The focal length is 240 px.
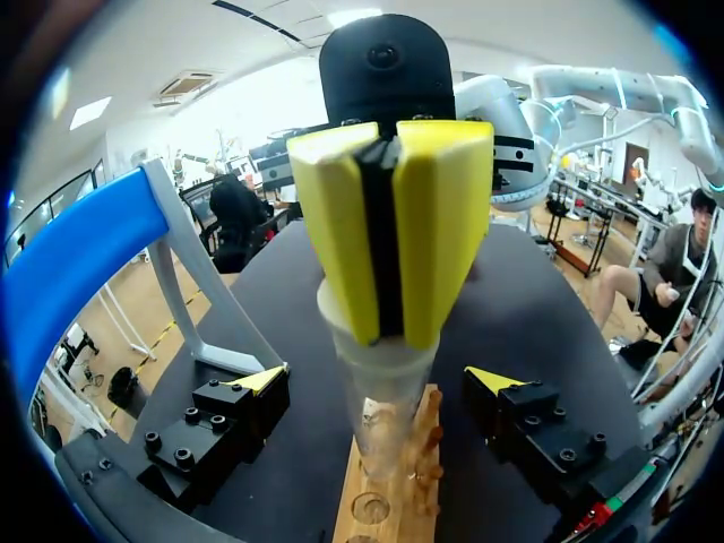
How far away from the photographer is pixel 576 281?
1.560 meters

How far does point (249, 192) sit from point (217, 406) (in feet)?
3.776

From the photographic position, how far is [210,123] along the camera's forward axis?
2.451m

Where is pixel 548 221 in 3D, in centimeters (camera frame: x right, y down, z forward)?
(252.3, -89.3, 272.2)

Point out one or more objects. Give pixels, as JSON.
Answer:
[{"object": "clear test tube", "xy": [385, 396]}, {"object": "wooden rack", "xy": [390, 498]}]

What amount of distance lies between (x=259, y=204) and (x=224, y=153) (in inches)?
82.36

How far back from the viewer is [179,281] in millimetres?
1937

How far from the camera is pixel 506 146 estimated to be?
0.289 feet

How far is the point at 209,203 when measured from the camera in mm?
943

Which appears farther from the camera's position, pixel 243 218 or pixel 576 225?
pixel 576 225

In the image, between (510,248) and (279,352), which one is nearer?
(279,352)

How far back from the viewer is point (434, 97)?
9.1 cm

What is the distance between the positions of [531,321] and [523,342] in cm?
4.9

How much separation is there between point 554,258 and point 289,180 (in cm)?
254.6

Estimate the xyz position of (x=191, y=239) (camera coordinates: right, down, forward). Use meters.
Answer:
(-0.158, -0.038, 0.162)

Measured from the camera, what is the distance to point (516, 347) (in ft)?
0.903

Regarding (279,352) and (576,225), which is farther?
(576,225)

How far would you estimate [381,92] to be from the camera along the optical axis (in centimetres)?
9.2
